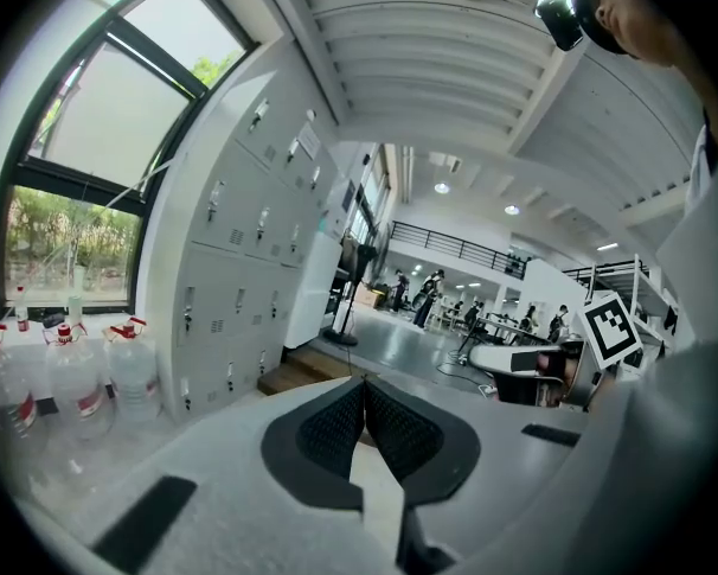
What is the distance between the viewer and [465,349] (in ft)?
10.281

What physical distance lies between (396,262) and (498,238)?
12.857 ft

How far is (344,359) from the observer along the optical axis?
1736mm

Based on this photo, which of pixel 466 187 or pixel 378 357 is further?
pixel 466 187

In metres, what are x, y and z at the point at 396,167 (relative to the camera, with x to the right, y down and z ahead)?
(1.164, -3.733, 4.925)

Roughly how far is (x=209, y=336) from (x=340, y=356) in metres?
1.266

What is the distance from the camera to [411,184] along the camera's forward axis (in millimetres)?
5908

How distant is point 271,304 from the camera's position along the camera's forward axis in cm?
112.7

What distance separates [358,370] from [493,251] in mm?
6504

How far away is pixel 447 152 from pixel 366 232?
365.5cm

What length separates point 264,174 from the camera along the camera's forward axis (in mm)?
742

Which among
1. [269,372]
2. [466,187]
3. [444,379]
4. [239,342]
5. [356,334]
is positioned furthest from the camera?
[466,187]

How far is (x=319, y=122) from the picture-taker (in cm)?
144.9

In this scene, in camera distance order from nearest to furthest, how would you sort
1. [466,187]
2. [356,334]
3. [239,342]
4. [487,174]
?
[239,342]
[356,334]
[487,174]
[466,187]

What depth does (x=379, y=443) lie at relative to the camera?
84 millimetres

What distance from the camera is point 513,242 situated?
5.304 meters

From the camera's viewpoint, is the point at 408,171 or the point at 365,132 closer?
the point at 365,132

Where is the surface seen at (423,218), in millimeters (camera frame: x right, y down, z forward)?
(2287, -2438, 5930)

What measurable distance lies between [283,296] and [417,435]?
130.1cm

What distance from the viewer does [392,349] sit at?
2277 millimetres

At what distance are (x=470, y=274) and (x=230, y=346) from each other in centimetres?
667.4

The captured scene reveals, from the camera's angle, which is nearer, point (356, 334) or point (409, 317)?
point (356, 334)

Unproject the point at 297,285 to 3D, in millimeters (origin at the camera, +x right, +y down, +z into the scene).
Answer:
(-481, -19, 1371)
